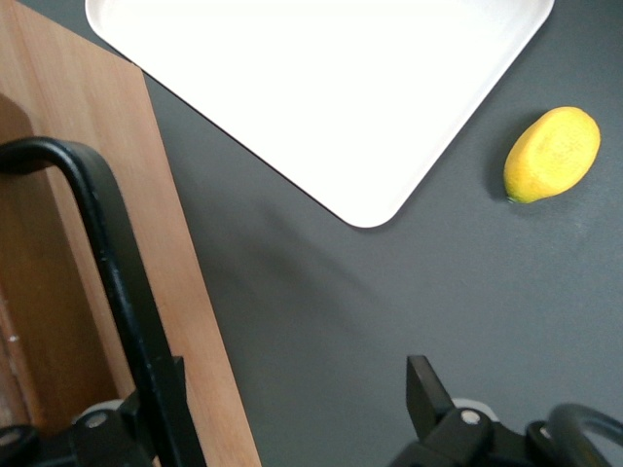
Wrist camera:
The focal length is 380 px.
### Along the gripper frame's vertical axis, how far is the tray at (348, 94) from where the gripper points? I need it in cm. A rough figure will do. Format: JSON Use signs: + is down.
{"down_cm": -16}

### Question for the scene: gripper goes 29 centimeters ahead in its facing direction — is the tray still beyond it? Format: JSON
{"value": false}

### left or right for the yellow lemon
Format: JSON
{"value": "right"}

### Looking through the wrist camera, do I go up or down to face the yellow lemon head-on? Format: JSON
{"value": "up"}

